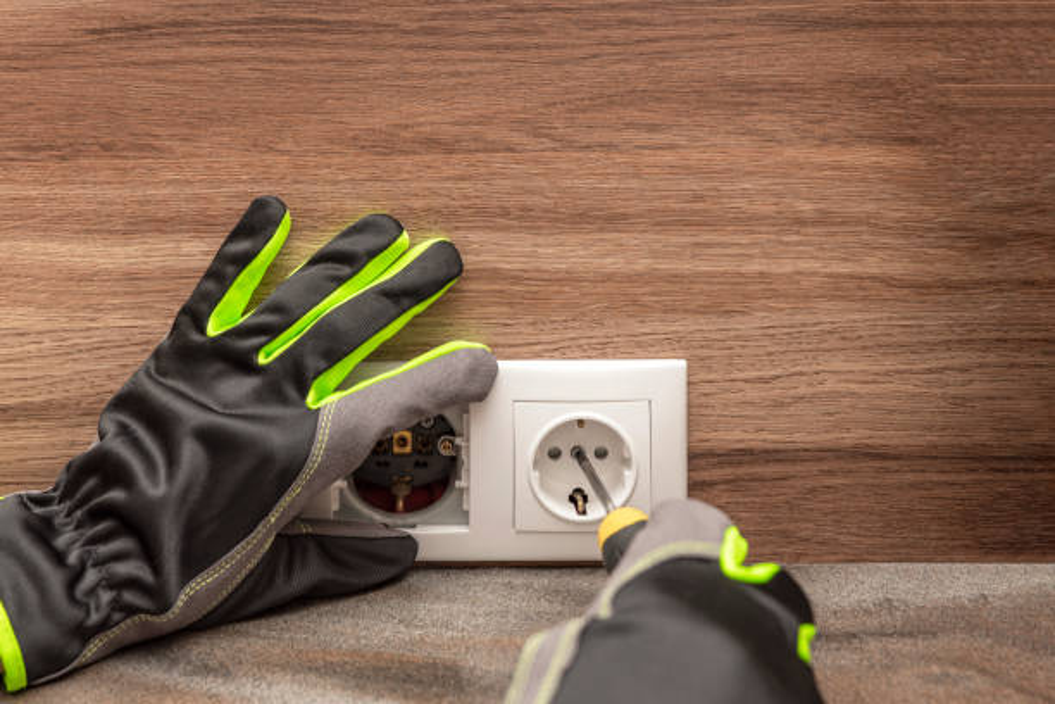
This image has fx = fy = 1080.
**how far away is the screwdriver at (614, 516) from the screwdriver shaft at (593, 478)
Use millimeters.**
55

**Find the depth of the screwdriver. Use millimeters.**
383

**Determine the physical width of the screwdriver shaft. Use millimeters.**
5

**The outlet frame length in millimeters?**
160

